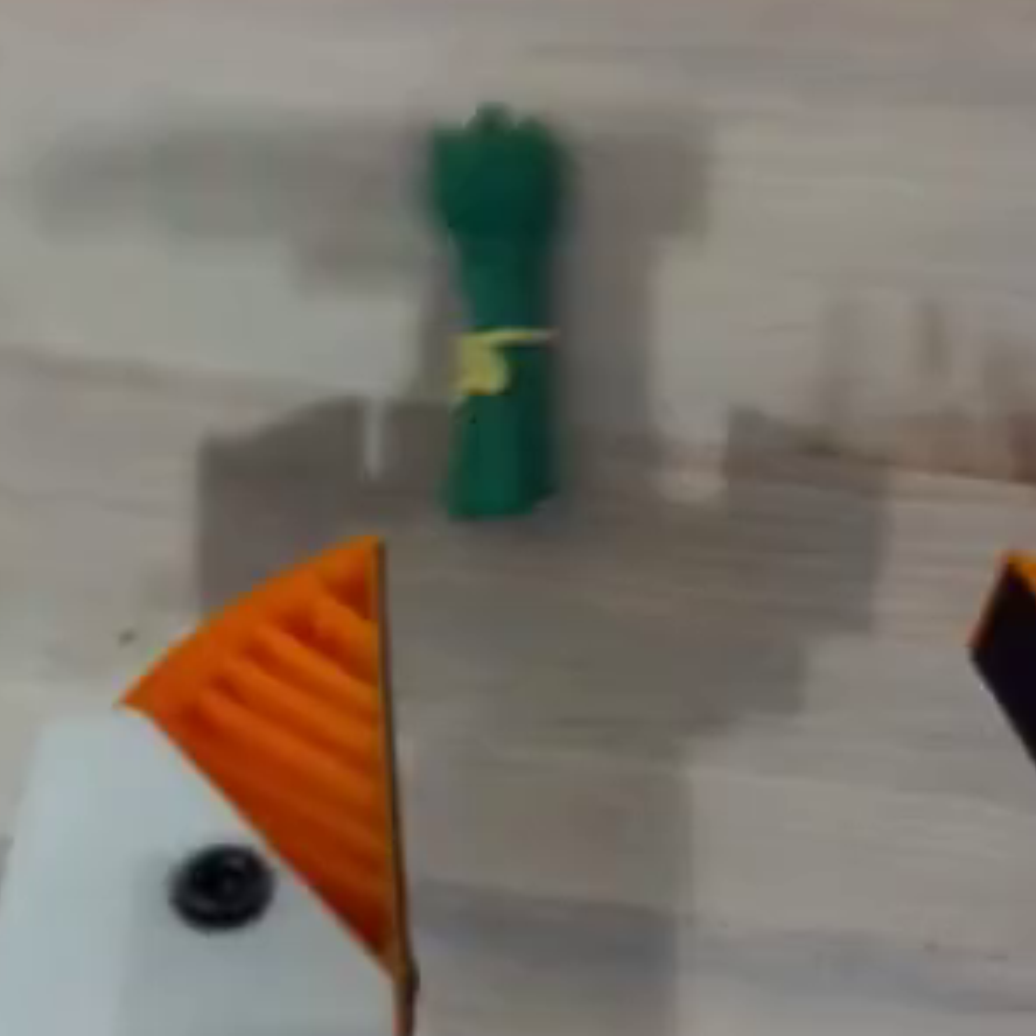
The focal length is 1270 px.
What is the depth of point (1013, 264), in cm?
34.5
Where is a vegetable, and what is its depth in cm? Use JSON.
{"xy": [495, 313], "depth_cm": 32.6}
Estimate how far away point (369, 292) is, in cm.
34.0
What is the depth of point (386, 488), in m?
0.345
